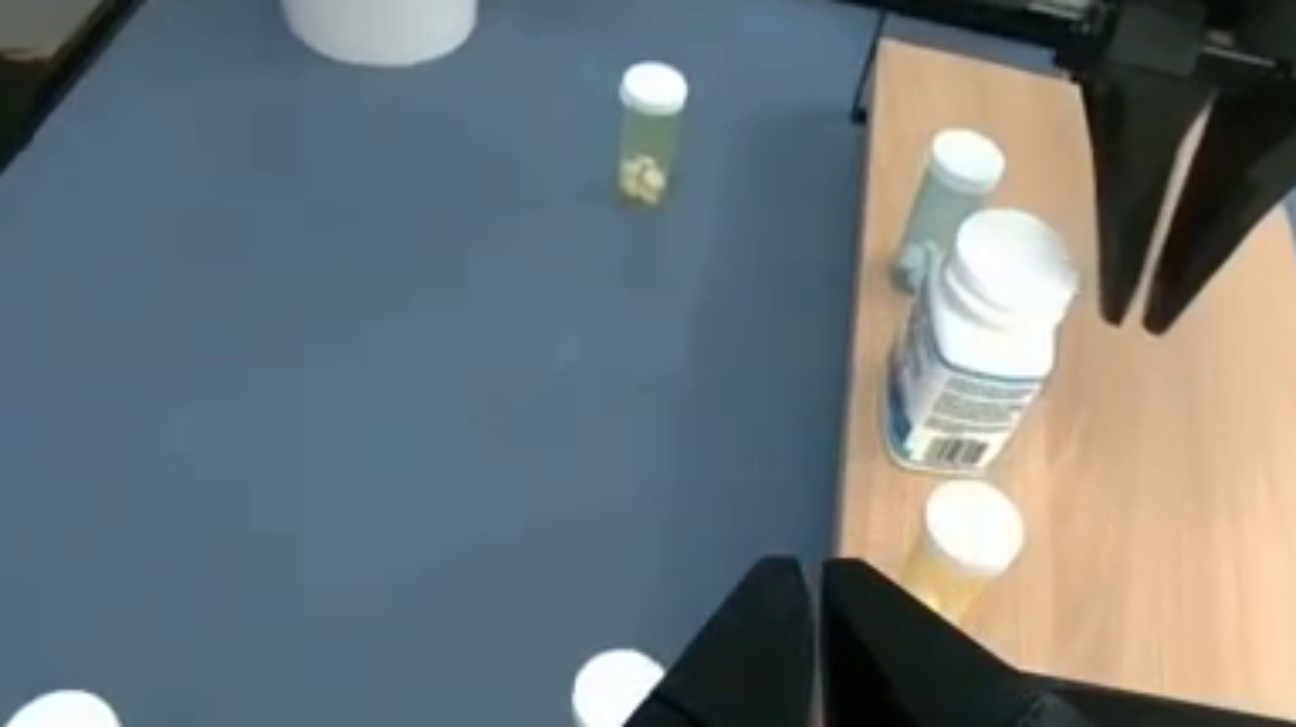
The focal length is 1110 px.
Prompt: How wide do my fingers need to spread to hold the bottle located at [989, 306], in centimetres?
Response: Looks like 4 cm.

